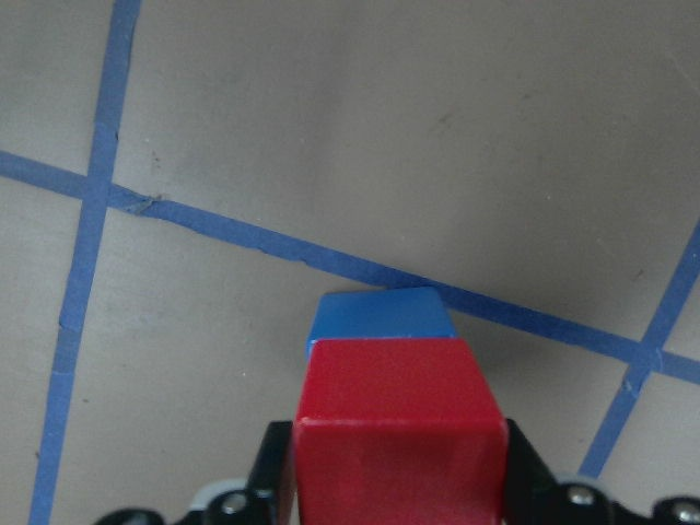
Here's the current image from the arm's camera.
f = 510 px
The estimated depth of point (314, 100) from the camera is 7.5in.
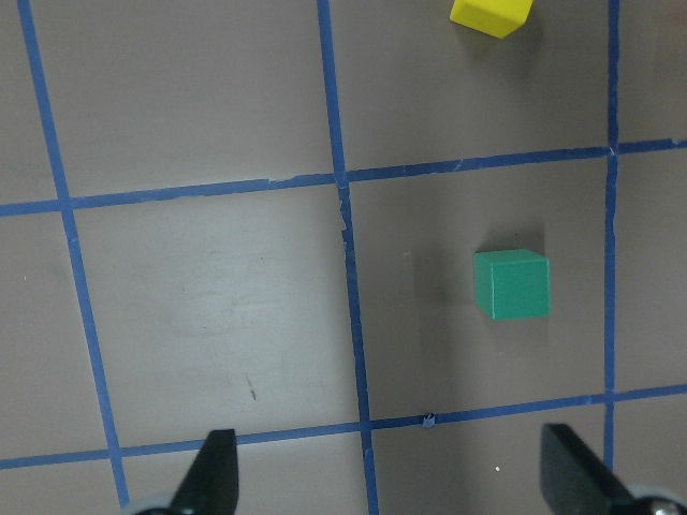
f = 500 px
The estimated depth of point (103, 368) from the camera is 17.9in.
